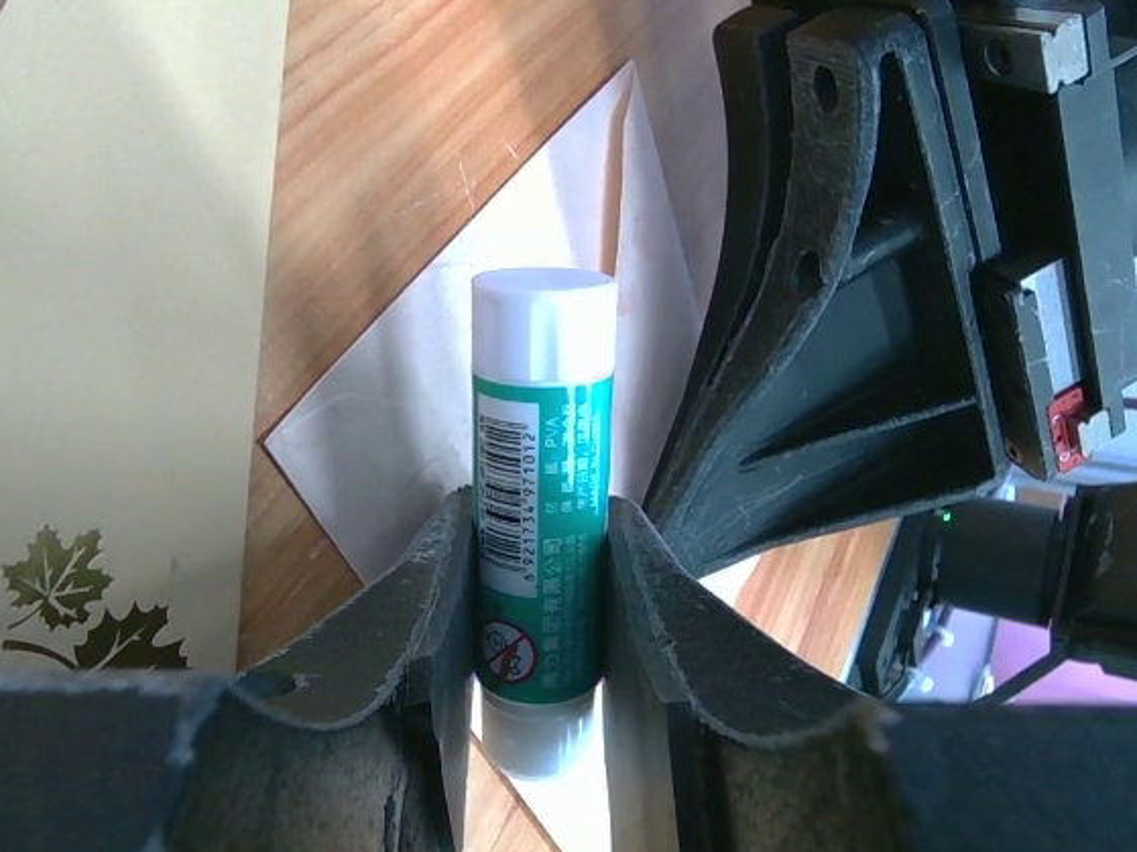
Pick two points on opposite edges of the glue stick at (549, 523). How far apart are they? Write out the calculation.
Real size ≈ 1.8 cm
Endpoints: (474, 523), (605, 523)
Size in pixels = 605 − 474 = 131 px
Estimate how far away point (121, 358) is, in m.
0.097
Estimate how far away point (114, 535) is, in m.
0.099
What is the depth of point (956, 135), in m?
0.143
